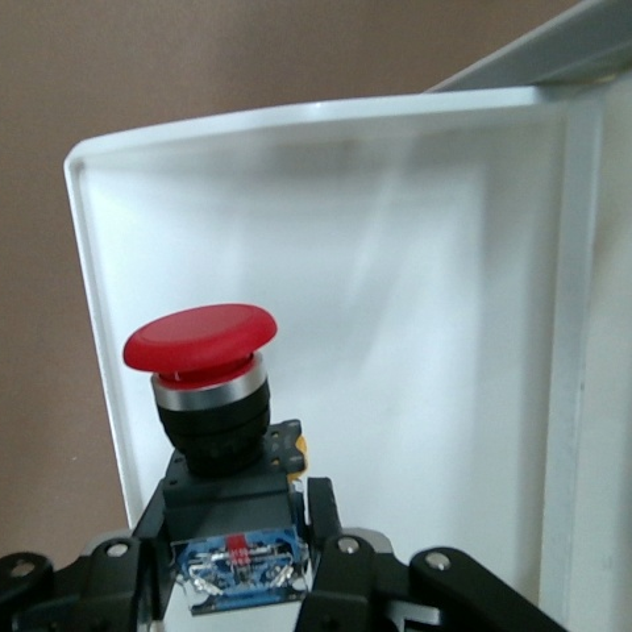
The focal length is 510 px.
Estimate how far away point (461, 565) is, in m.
0.105
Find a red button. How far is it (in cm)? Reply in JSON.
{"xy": [206, 342], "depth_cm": 12.9}
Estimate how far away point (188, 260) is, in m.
0.195
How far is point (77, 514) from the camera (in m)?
0.393
